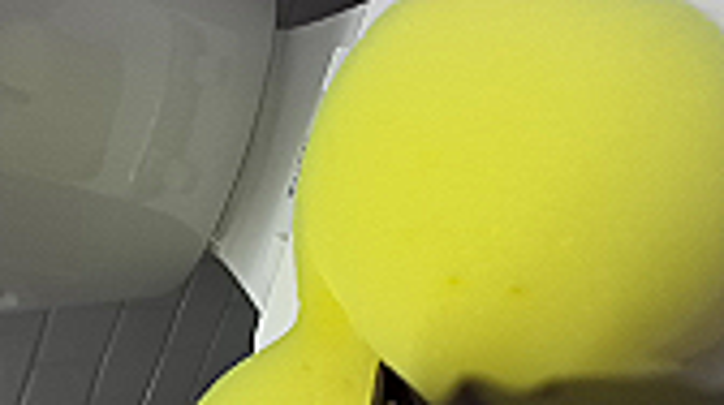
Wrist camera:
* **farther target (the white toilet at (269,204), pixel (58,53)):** the white toilet at (269,204)
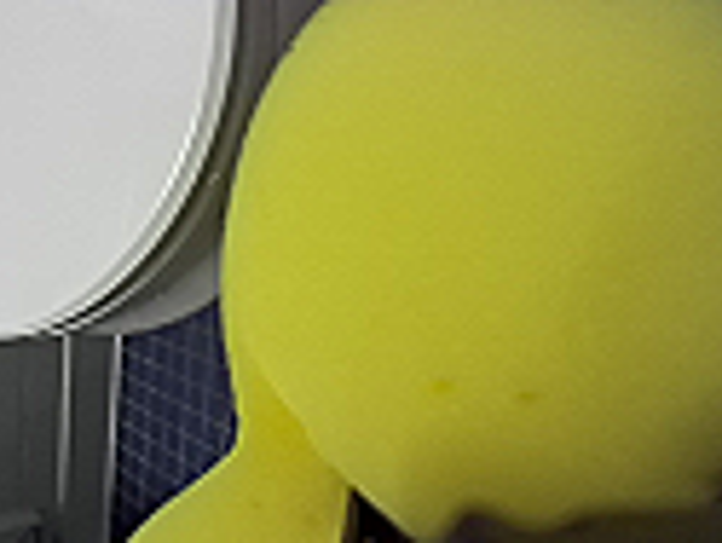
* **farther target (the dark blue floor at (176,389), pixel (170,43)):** the dark blue floor at (176,389)
